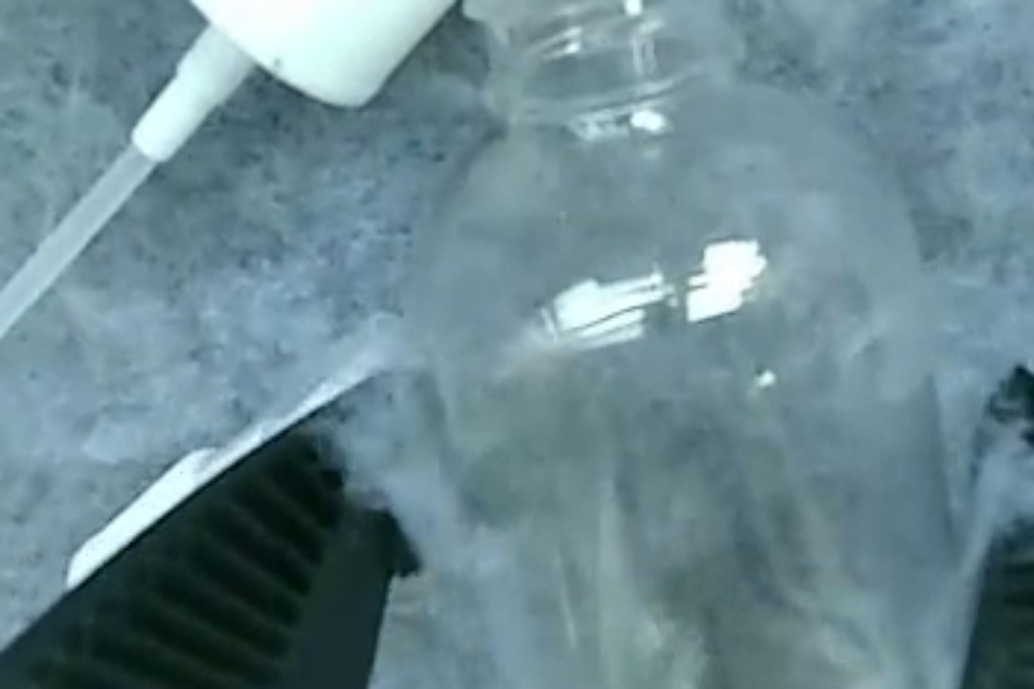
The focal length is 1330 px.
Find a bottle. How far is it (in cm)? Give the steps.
Location: (670, 307)
Endpoints: (444, 438), (929, 381)
Size in the image = √((929 − 444)² + (438 − 381)²) = 488 px
Physical size ≈ 4.2 cm
Depth = focal length × physical size ÷ size in the image = 1330 × 4.2 ÷ 488 = 11.4 cm
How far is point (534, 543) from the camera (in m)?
0.117
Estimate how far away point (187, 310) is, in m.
0.132
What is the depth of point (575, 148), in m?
0.110
